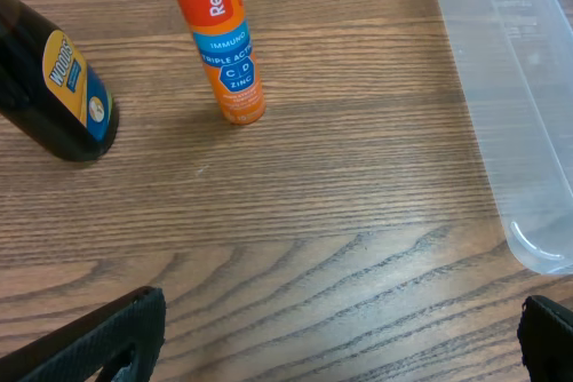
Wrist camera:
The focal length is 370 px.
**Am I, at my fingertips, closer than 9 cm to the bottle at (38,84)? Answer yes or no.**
No

